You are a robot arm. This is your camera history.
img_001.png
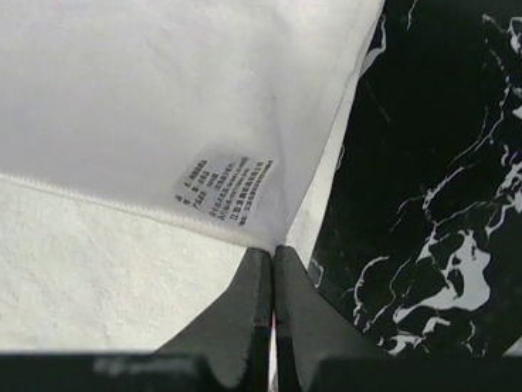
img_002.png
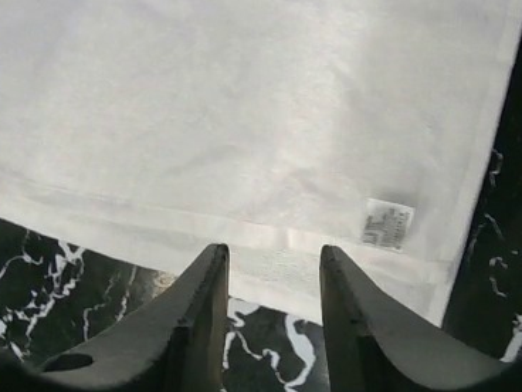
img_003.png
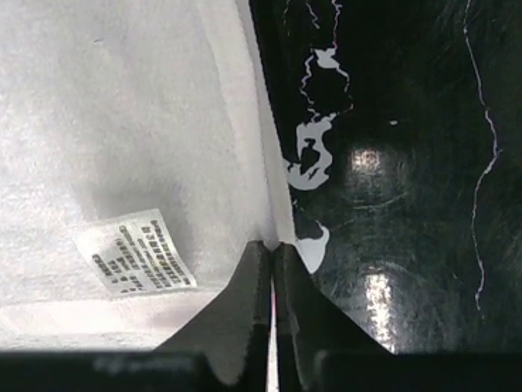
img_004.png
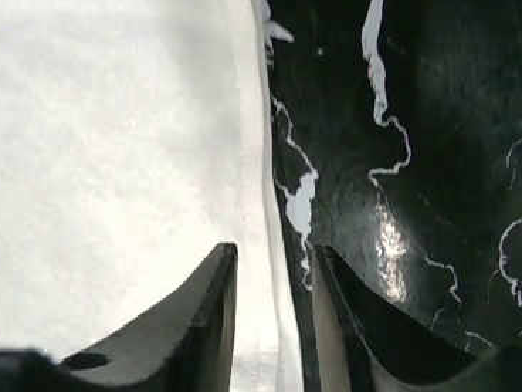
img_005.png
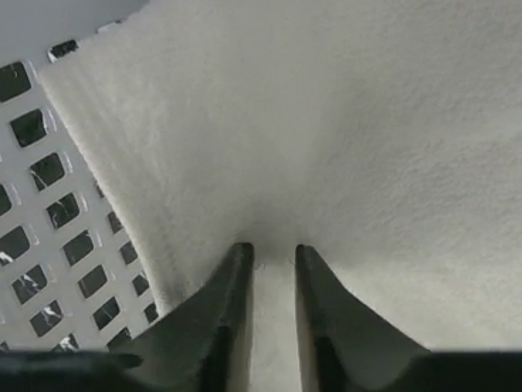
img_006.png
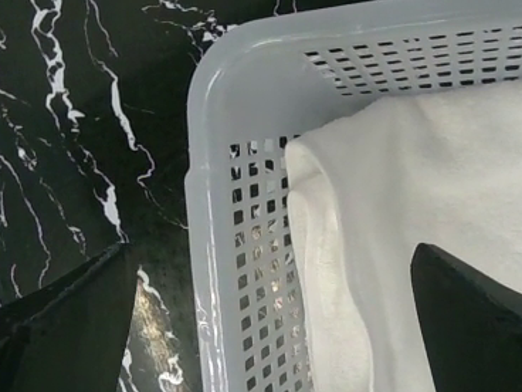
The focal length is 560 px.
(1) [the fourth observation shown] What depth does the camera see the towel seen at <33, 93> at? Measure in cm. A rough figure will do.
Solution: 23
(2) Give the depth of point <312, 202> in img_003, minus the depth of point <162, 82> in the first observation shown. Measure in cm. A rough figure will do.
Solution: -12
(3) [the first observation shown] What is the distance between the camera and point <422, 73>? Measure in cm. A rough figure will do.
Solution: 27
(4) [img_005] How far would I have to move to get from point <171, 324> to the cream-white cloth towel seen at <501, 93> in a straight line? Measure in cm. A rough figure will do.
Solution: 8
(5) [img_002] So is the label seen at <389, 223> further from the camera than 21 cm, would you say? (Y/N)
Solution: Y.
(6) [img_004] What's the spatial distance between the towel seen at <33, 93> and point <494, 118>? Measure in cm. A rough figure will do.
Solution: 18
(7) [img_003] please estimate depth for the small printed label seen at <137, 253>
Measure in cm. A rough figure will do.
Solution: 16
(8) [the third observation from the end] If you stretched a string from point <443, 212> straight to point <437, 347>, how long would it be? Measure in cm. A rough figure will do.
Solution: 15
